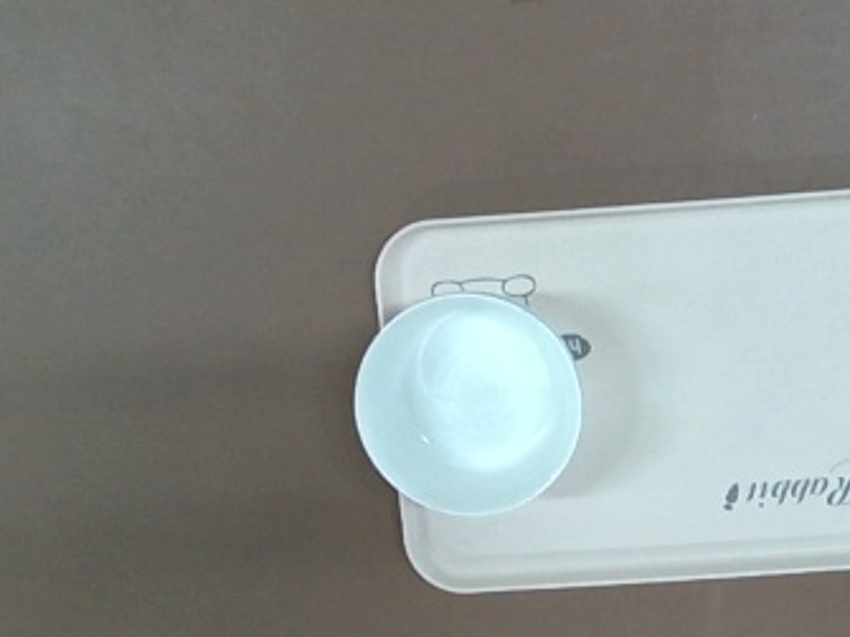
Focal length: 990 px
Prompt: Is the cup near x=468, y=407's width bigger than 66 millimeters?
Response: yes

